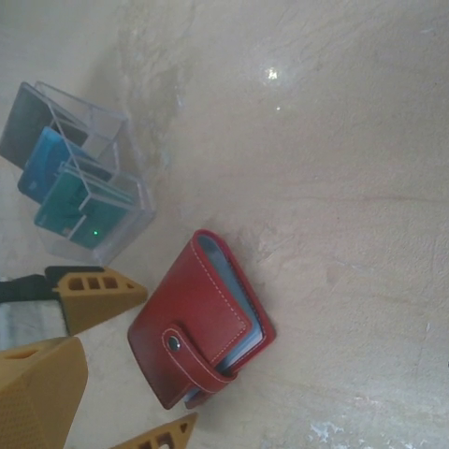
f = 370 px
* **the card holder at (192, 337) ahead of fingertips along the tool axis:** 0.096 meters
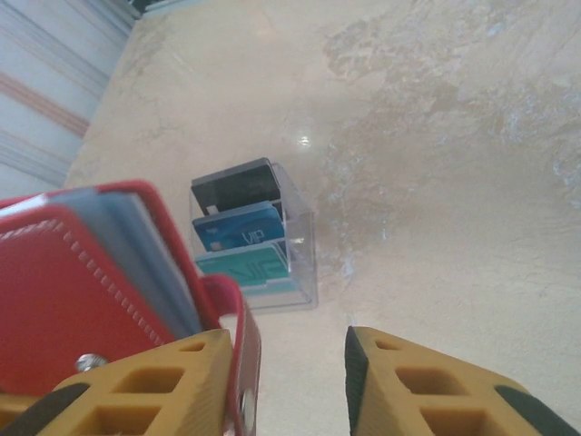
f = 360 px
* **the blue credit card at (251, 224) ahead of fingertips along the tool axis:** 0.210 meters
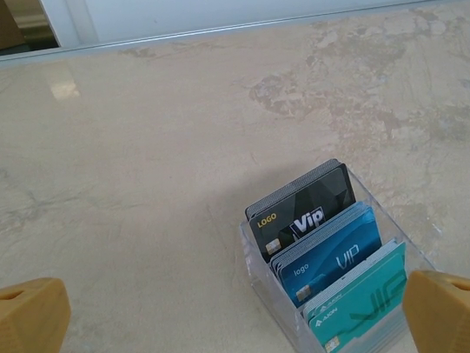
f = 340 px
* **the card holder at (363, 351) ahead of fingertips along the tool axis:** 0.079 meters
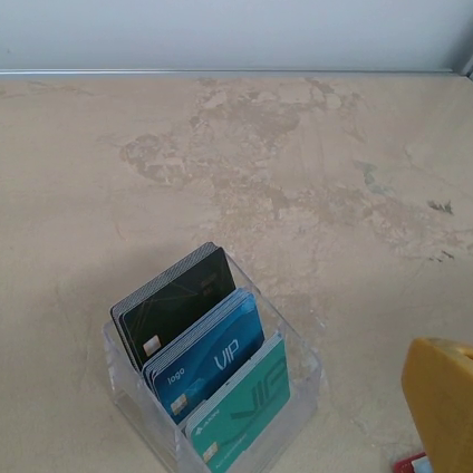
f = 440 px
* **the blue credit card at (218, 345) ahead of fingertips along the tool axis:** 0.130 meters
